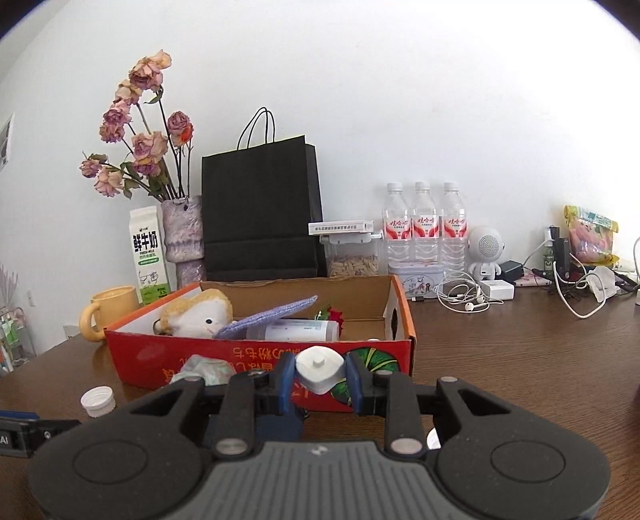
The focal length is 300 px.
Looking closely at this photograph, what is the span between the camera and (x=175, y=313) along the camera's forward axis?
35.6 centimetres

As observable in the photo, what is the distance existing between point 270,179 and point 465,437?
58.7 centimetres

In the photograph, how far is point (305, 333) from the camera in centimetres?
26.1

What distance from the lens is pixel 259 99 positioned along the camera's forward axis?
626mm

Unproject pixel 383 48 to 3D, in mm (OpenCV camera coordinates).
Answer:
(154, -588, 539)

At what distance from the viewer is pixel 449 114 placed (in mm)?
559

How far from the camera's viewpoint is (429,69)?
0.536 m

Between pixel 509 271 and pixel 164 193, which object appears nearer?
pixel 509 271

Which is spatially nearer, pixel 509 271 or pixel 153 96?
pixel 509 271

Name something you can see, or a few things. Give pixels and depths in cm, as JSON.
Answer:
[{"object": "plush toy", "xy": [198, 314], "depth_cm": 31.6}, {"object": "purple cloth", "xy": [268, 314], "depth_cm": 25.3}, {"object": "bottle", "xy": [296, 330], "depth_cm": 26.4}, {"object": "red box", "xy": [256, 356], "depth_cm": 23.9}, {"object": "small white cap", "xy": [319, 369], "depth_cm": 13.2}]

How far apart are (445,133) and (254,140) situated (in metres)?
0.454

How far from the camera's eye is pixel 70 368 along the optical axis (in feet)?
1.054

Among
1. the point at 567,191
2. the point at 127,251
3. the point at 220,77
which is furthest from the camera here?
the point at 127,251

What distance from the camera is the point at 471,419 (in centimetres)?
6.2

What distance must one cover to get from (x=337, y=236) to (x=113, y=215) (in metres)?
0.771

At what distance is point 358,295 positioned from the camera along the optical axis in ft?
1.460

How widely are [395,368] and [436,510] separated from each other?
19.0cm

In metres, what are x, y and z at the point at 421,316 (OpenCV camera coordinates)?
(0.161, 0.044, 0.458)
